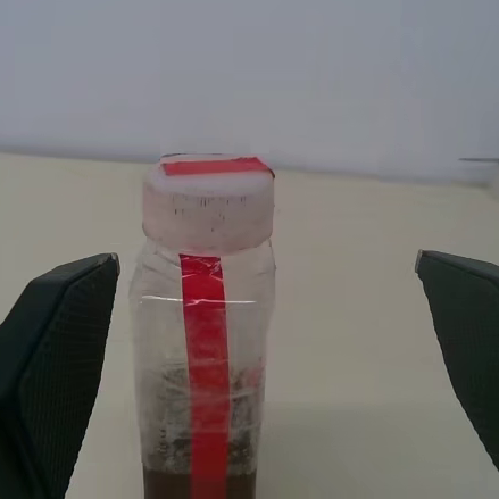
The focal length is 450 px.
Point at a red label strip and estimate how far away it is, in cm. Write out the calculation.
Location: (204, 293)
Edges: (189, 377), (227, 375)
Apparent size = sqrt((227 - 189)^2 + (377 - 375)^2) = 38 px
Physical size: about 1.0 cm
Depth = focal length * physical size / apparent size = 450 * 1.0 / 38 = 11.8 cm
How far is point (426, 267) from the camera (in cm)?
9.8
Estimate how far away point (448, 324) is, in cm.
8.9
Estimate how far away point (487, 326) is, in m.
0.08
